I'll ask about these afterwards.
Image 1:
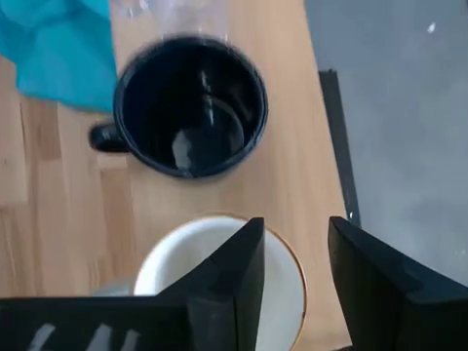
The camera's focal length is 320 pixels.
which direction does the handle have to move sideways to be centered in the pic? right
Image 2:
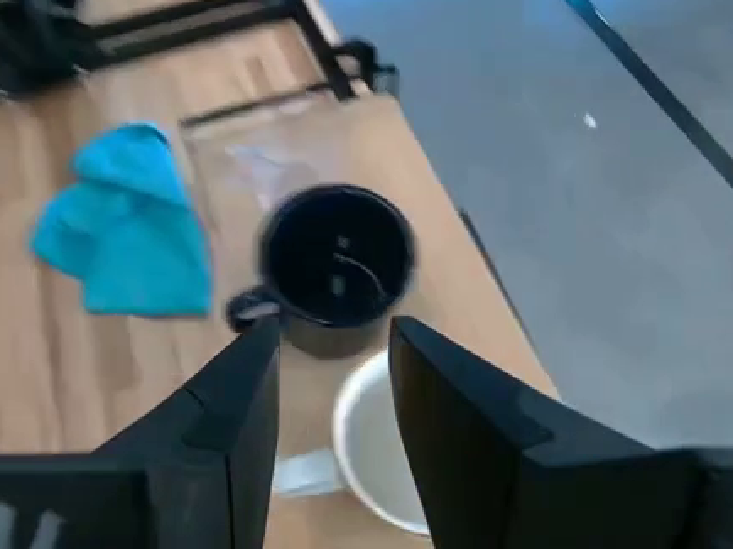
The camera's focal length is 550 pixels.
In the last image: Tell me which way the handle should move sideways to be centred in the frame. right
